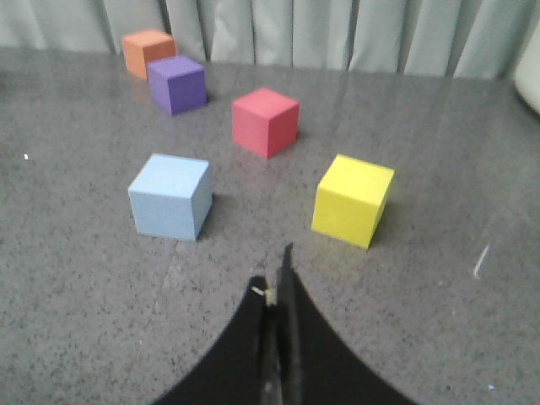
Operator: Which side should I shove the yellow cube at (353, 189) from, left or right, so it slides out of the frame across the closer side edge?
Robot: left
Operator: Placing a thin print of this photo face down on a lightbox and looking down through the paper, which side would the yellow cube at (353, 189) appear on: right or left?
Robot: left
